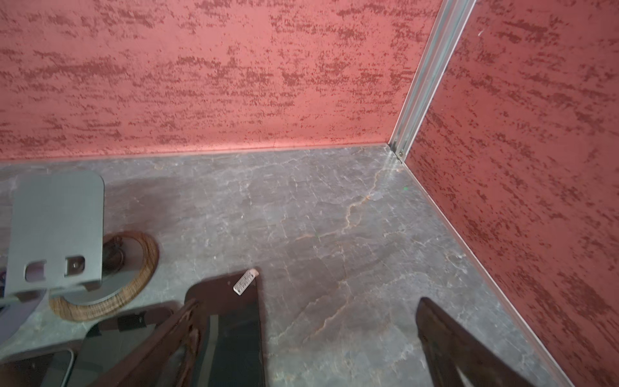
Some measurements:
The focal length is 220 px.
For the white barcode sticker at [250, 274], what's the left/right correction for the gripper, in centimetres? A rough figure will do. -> 6 cm to the left
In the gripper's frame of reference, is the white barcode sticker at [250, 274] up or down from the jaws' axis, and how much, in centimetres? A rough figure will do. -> 10 cm down
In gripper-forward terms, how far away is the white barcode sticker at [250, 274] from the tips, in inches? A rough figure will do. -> 4 in
